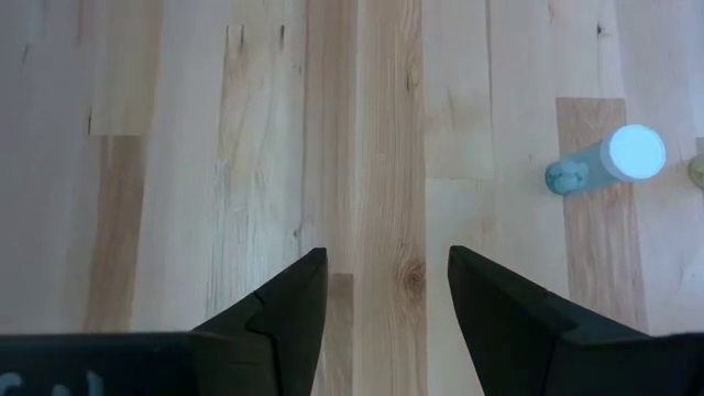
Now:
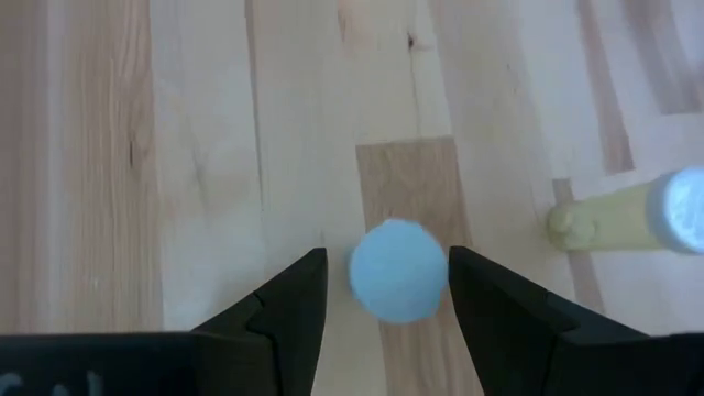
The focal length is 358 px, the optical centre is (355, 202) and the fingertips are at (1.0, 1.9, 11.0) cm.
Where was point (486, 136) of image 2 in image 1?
[649, 101]
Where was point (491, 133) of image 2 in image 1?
[653, 99]
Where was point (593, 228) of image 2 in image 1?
out of view
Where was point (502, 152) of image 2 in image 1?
[659, 113]
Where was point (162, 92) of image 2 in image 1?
[428, 46]
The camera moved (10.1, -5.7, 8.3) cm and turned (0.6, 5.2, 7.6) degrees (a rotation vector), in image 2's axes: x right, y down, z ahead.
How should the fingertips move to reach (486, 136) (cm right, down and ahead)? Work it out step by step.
Same point in image 1: (649, 101)
Lens distortion: small
Without the rotation = (649, 101) rotated by (-0.6, -5.2, -7.6) degrees = (583, 78)
Disparity in x = 583 - 486 = 97 px
Pixels from centre = 583 - 355 = 228 px
Depth = (focal length * move right - pixels from centre * move ahead) / disparity = (358 * 10.1 - 228 * 8.3) / 97 = (3615.8 - 1892.4) / 97 = 1723.4 / 97 = 17.8 cm
Right of the camera = (x - centre x) * depth / focal length = (486 - 355) * 17.8 / 358 = 6.5 cm
Down from the camera = (y - centre y) * depth / focal length = (136 - 202) * 17.8 / 358 = -3.3 cm
Offset = (right, down, depth) - fingertips = (6.5, -3.3, 17.8) - (1.0, 1.9, 11.0) = (5.5, -5.2, 6.8) cm
Would the fingertips close on that exact spot? no
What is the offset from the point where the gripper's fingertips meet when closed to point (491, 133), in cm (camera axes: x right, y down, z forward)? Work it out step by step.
Same point in image 1: (653, 99)
Lens distortion: small
Without the rotation = (653, 99) rotated by (-0.6, -5.2, -7.6) degrees = (587, 76)
Disparity in x = 587 - 491 = 96 px
Pixels from centre = 587 - 355 = 232 px
Depth = (focal length * move right - pixels from centre * move ahead) / disparity = (358 * 10.1 - 232 * 8.3) / 96 = (3615.8 - 1925.6) / 96 = 1690.2 / 96 = 17.6 cm
Right of the camera = (x - centre x) * depth / focal length = (491 - 355) * 17.6 / 358 = 6.7 cm
Down from the camera = (y - centre y) * depth / focal length = (133 - 202) * 17.6 / 358 = -3.4 cm
Offset = (right, down, depth) - fingertips = (6.7, -3.4, 17.6) - (1.0, 1.9, 11.0) = (5.7, -5.3, 6.6) cm
Would the fingertips close on that exact spot? no
